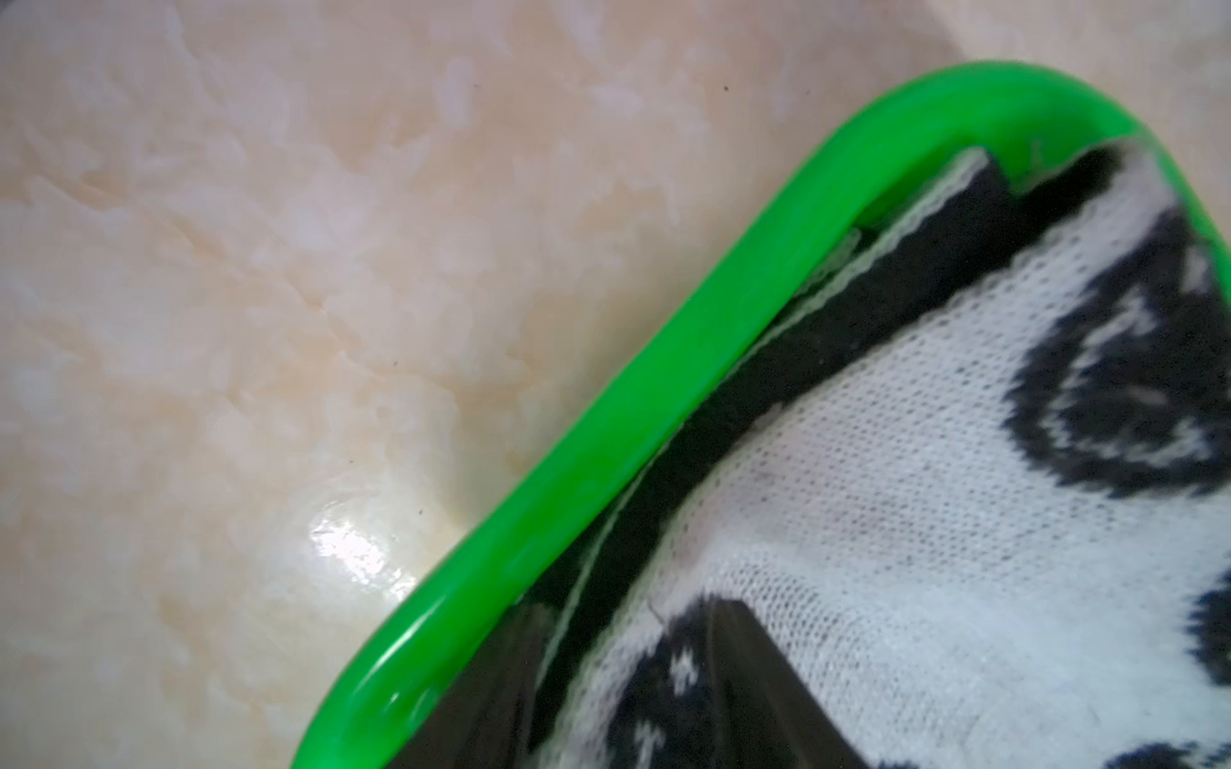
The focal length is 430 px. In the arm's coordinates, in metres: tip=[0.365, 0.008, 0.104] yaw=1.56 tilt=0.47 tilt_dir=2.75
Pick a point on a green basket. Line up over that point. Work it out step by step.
Green basket: at (481, 575)
Going straight down, the gripper lands at: (579, 499)
Error right in the image ≈ -0.030 m
Error up in the image ≈ 0.011 m (measured parallel to the ground, though from here the point appears below the landing spot)
Image right, in the arm's axes = (cos(yaw), sin(yaw)) = (cos(1.56), sin(1.56)) = (0.011, 1.000)
Image up, in the arm's axes = (-sin(yaw), cos(yaw)) = (-1.000, 0.011)
Move = error right × image right + error up × image up = -0.030 × (0.011, 1.000) + 0.011 × (-1.000, 0.011) = (-0.011, -0.030) m
New position = tip + move = (0.365, 0.008) + (-0.011, -0.030) = (0.354, -0.022) m
Length of the move = √((-0.011)² + (-0.030)²) = 0.032 m
Lined up to begin with (within 0.02 m)? 0.032 ≥ 0.02, so no
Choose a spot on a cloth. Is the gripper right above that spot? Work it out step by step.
Cloth: at (946, 473)
Going straight down, the gripper lands at: (579, 499)
Error right in the image ≈ 0.082 m
Error up in the image ≈ 0.028 m
Image right, in the arm's axes = (cos(yaw), sin(yaw)) = (cos(1.56), sin(1.56)) = (0.011, 1.000)
Image up, in the arm's axes = (-sin(yaw), cos(yaw)) = (-1.000, 0.011)
Move = error right × image right + error up × image up = 0.082 × (0.011, 1.000) + 0.028 × (-1.000, 0.011) = (-0.027, 0.082) m
New position = tip + move = (0.365, 0.008) + (-0.027, 0.082) = (0.338, 0.090) m
Length of the move = √((-0.027)² + 0.082²) = 0.086 m
Lined up (within 0.02 m)? 0.086 ≥ 0.02, so no
